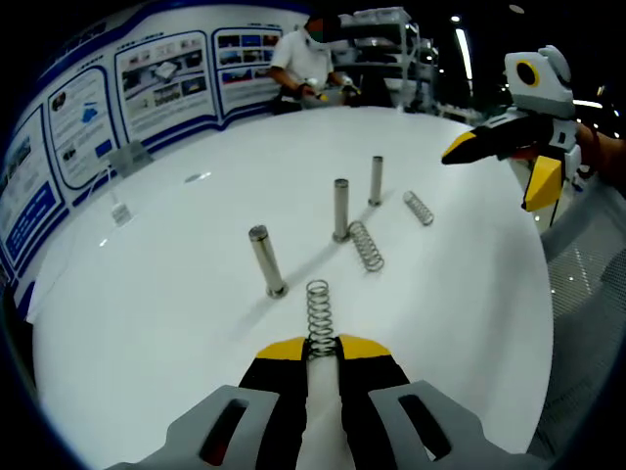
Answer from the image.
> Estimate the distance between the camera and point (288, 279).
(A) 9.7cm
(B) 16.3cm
B
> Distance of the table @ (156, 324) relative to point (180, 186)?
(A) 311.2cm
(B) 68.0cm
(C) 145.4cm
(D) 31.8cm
D
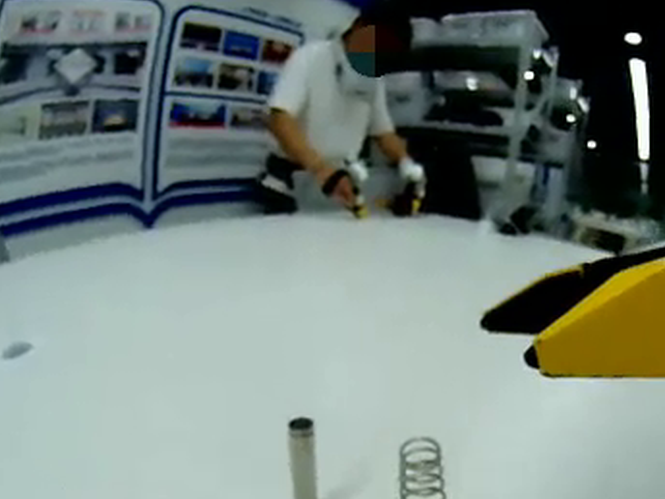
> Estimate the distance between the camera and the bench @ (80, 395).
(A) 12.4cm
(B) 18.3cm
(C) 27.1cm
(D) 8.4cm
C
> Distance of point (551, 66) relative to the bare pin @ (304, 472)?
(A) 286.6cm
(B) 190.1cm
A
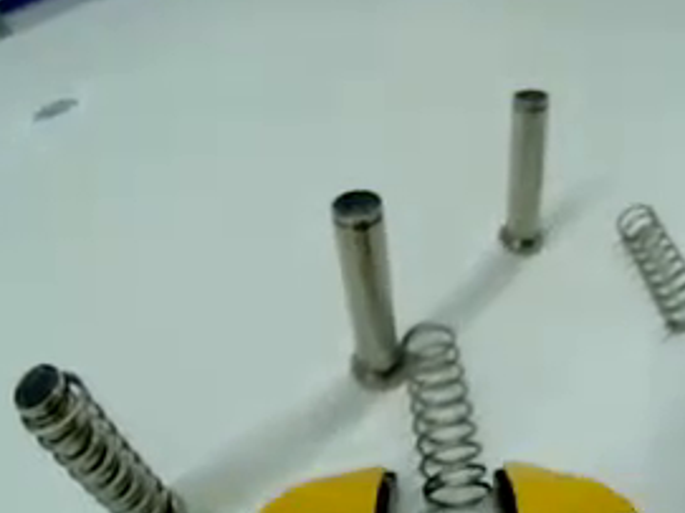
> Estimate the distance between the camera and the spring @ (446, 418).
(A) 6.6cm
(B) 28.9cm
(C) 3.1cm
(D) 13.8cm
D
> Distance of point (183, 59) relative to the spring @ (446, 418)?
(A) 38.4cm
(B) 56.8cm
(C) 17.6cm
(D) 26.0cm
A
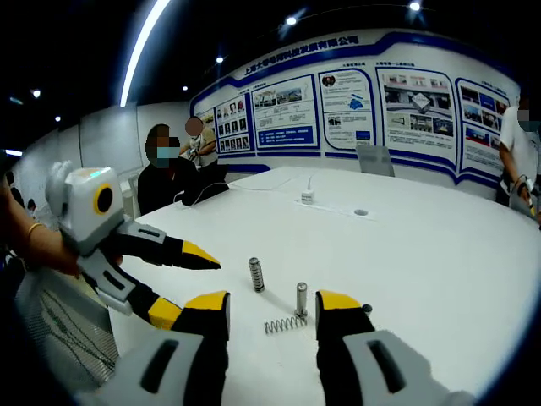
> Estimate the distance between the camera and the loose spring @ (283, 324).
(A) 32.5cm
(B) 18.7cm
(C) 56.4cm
B
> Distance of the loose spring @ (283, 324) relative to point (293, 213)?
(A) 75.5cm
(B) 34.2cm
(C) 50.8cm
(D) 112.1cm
B
